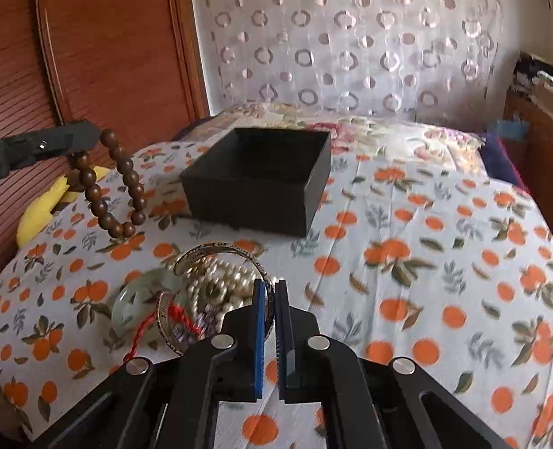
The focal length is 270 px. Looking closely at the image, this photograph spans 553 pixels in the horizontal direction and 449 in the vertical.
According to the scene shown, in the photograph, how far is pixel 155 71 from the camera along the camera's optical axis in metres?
0.994

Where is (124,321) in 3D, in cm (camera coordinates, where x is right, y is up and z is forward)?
(-12.7, -8.2, 19.3)

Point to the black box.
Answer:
(258,179)

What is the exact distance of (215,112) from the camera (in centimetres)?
229.1

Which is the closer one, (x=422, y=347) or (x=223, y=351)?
(x=223, y=351)

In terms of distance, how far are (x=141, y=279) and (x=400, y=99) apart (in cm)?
208.6

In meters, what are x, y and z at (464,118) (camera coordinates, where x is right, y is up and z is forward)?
(1.422, 0.793, 1.581)

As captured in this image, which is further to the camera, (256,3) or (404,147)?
(256,3)

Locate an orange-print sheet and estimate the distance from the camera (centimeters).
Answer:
[426,254], 22.1 centimeters

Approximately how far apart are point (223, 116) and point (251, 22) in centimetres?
108.8

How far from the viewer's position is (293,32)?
1.667m

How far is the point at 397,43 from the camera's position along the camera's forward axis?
1.473m

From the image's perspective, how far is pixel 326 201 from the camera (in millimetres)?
294

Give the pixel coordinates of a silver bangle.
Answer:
(218, 248)

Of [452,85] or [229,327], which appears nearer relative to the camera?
[229,327]

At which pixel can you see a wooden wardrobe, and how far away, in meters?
(72, 33), 0.545 meters

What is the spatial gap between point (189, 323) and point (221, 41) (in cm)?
234.0

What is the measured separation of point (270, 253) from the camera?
243 millimetres

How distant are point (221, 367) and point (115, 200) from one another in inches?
14.04

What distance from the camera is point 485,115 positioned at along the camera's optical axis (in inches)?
58.44

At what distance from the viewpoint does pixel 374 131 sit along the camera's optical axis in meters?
1.114
